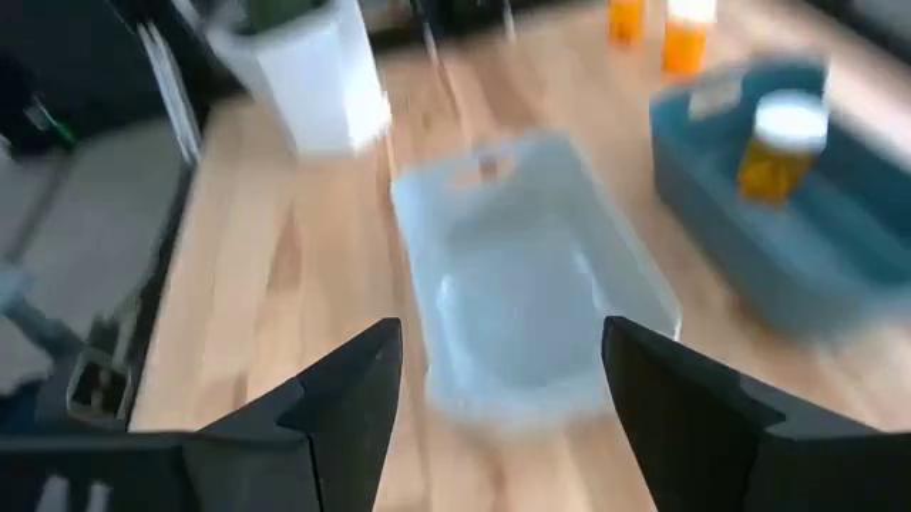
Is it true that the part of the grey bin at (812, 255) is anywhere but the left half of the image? yes
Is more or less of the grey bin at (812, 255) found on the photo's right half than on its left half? more
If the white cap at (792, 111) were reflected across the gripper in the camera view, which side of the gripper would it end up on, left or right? left
